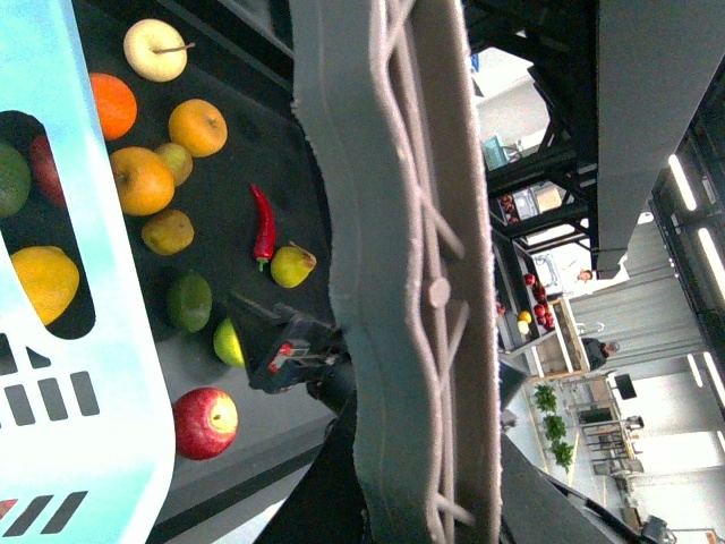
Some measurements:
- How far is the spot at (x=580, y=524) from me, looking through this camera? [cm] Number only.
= 5.9
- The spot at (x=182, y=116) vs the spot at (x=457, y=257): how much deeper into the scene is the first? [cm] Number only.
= 57.1
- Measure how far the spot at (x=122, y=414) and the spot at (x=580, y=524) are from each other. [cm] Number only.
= 21.6
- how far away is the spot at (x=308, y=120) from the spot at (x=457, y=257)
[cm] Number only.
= 3.0
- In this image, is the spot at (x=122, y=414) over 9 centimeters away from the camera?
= Yes.
